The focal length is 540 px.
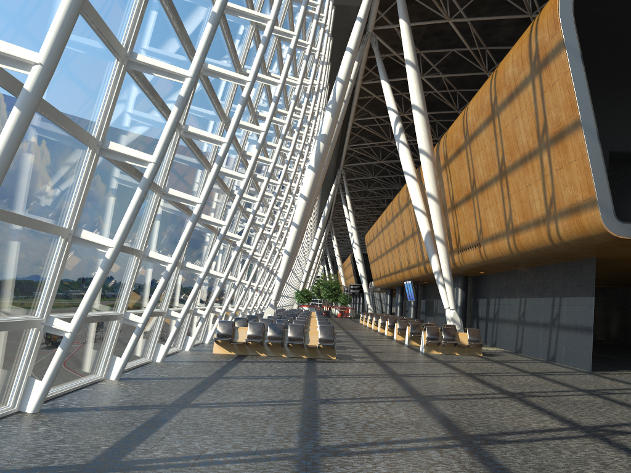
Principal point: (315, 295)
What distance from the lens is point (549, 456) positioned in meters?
5.67

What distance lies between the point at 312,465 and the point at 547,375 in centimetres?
982

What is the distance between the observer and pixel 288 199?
3086 cm

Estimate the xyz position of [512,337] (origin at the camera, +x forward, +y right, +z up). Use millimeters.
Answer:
(20146, 7301, -1549)

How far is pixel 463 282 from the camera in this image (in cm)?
2532

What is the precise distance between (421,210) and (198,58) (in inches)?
727

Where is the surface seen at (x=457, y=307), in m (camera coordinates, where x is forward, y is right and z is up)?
(25.41, 6.64, -0.57)

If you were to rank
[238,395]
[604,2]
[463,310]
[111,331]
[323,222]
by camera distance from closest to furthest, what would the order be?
1. [238,395]
2. [111,331]
3. [604,2]
4. [463,310]
5. [323,222]

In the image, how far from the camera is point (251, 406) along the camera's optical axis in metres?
7.49

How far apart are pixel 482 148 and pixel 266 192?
7.81m

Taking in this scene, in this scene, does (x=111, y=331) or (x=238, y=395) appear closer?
(x=238, y=395)

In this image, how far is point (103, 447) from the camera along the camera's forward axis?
5191 millimetres

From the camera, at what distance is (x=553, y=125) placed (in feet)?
38.9

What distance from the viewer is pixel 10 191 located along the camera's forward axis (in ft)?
17.1

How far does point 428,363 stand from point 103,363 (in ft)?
27.6

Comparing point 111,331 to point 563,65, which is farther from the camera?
point 563,65

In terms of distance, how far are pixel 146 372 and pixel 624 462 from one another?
25.8 feet

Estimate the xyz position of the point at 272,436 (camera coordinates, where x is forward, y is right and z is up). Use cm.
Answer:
(593, -47, -154)

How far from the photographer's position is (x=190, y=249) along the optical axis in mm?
12602

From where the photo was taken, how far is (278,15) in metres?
14.3

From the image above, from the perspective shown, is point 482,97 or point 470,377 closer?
point 470,377

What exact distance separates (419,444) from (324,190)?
2228 inches

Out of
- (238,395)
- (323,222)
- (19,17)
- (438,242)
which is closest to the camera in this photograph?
(19,17)
